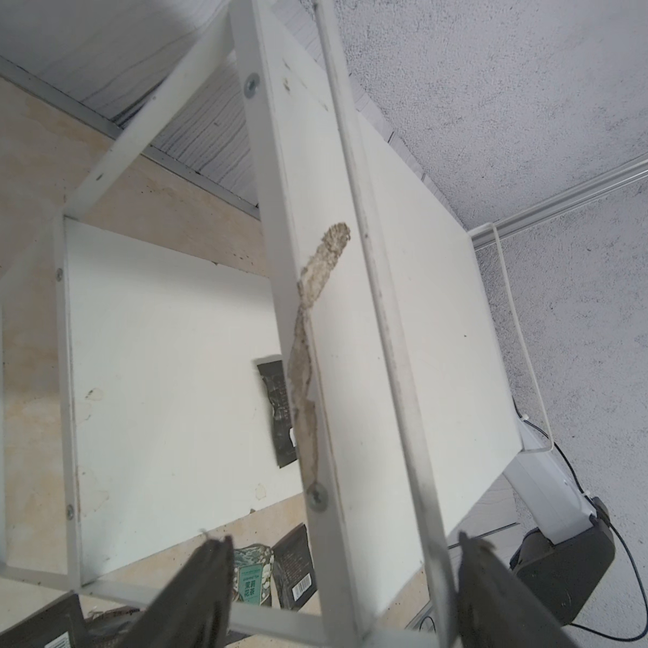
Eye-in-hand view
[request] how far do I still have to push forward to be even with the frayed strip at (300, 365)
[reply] 29 millimeters
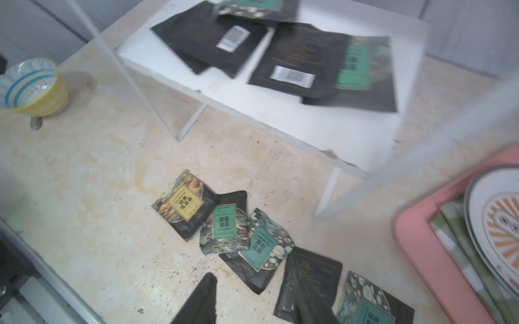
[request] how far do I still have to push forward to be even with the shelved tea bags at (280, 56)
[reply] 147 millimeters
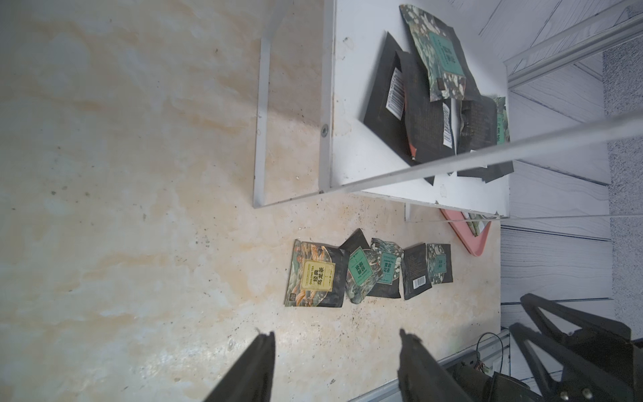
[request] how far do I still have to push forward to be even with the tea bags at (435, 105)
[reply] 144 millimeters
